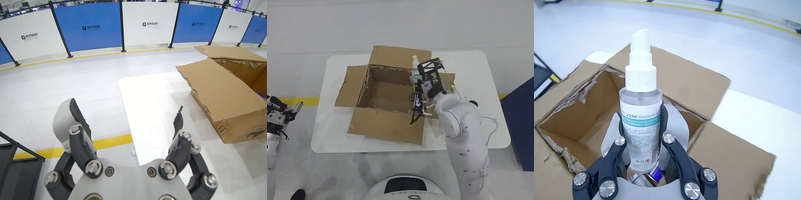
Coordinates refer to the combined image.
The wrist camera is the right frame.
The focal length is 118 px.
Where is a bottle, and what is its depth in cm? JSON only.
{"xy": [640, 100], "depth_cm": 9.4}
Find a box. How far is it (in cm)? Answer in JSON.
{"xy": [578, 122], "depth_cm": 35.0}
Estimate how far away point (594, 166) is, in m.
0.08
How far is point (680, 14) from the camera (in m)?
2.02
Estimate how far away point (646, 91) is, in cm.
9.7
